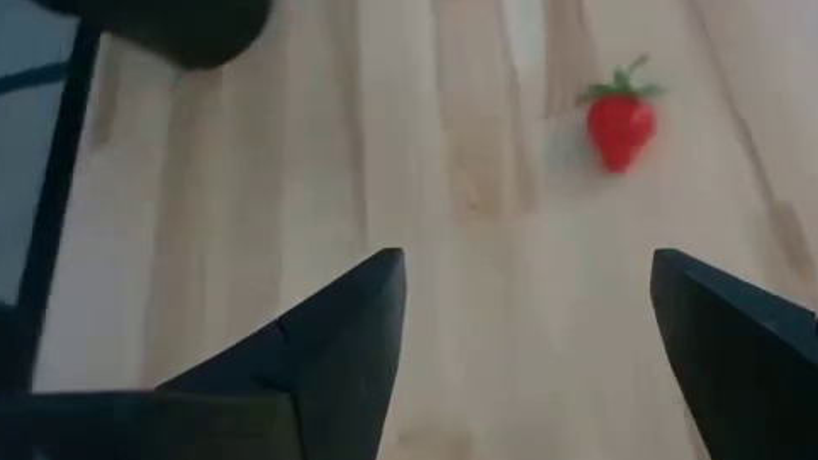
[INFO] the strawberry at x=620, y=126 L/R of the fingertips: right
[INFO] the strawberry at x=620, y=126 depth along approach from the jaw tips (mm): 151
